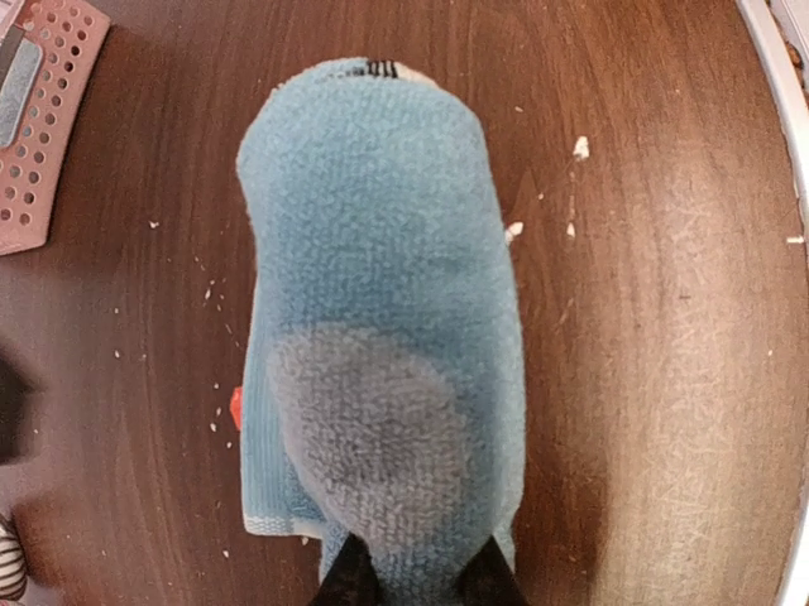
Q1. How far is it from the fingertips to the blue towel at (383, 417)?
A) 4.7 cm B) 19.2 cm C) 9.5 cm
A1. A)

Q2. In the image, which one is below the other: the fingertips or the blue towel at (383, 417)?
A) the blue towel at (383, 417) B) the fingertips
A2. B)

